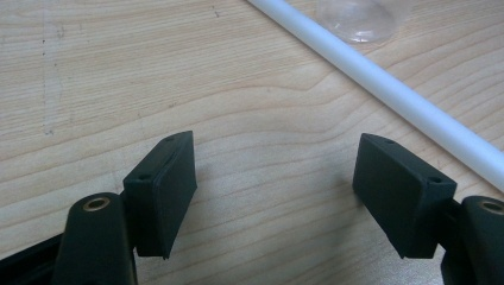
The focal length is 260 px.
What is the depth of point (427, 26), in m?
0.153
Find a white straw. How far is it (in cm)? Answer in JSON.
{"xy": [455, 138], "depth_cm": 10.7}
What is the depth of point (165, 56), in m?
0.138
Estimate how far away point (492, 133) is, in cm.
11.7
